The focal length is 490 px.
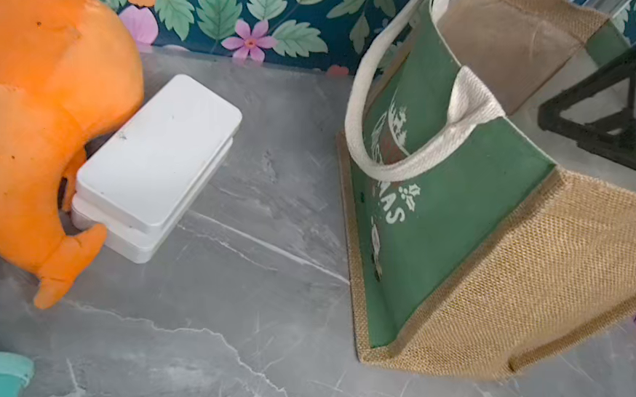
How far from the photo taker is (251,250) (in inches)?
16.96

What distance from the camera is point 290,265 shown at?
44.0 centimetres

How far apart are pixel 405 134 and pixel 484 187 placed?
0.249 feet

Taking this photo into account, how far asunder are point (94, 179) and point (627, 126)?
1.113 feet

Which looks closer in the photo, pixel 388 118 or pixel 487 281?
pixel 487 281

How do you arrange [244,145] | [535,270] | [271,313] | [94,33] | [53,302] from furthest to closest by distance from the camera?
[244,145], [271,313], [94,33], [53,302], [535,270]

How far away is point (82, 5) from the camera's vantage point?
36.7 cm

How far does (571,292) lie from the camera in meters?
0.346

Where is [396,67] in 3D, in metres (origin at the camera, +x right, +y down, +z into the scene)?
(0.063, -0.098, 0.383)

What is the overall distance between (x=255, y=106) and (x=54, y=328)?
0.275 m

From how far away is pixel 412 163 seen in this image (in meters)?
0.337

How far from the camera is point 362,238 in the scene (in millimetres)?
469

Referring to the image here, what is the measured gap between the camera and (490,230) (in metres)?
0.298

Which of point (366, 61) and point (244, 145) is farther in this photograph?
point (244, 145)

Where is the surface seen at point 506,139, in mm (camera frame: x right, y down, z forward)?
(111, -33, 277)

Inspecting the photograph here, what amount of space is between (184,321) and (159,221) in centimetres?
7.6

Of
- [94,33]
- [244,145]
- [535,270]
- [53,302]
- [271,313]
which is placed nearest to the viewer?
[535,270]

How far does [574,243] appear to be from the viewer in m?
0.294

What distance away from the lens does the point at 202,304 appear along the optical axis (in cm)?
38.9

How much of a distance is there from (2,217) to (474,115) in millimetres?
299

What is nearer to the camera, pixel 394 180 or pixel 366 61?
pixel 394 180

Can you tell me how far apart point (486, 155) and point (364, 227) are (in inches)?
7.53

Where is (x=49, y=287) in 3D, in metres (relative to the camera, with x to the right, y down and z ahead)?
(-0.172, 0.053, 0.333)
